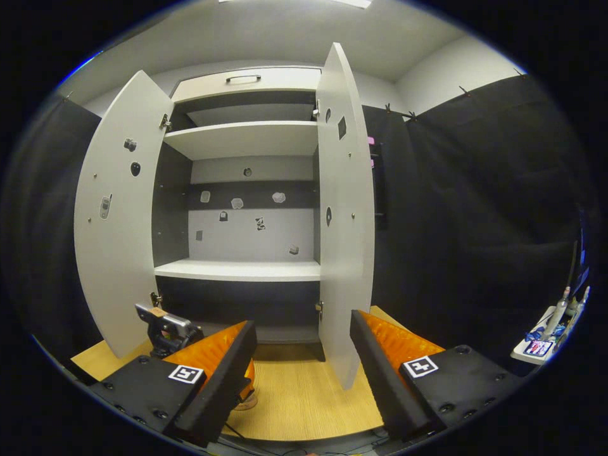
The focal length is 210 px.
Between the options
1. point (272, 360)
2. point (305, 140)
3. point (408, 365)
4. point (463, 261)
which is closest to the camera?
point (408, 365)

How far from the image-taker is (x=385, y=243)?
958 mm

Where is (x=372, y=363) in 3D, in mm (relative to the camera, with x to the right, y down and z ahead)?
(38, 81, 81)

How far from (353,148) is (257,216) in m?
0.581

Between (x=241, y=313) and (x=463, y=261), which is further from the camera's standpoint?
(x=463, y=261)

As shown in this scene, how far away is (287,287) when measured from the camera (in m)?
0.780

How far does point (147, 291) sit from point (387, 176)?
114.0cm

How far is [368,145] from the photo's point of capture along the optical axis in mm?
252

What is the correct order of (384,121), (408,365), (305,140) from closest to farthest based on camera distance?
(408,365)
(305,140)
(384,121)

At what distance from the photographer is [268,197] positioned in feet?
2.604

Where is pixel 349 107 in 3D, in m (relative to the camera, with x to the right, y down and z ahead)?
(0.074, -0.216, 0.262)

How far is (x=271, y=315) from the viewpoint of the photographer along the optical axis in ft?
2.118

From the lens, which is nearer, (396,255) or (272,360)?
(272,360)

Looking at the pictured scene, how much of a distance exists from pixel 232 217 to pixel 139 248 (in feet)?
1.395

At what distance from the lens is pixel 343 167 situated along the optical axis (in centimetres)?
32.7

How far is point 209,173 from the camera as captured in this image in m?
0.752

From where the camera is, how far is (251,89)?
0.463 meters

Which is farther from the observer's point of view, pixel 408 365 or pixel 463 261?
pixel 463 261

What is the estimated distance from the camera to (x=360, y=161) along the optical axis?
25.2 centimetres

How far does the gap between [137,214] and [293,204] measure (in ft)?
1.878

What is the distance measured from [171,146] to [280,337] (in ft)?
2.487

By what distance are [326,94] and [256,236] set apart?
24.41 inches

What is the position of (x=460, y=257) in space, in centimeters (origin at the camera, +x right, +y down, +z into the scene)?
(80.5, 16.3, 80.6)
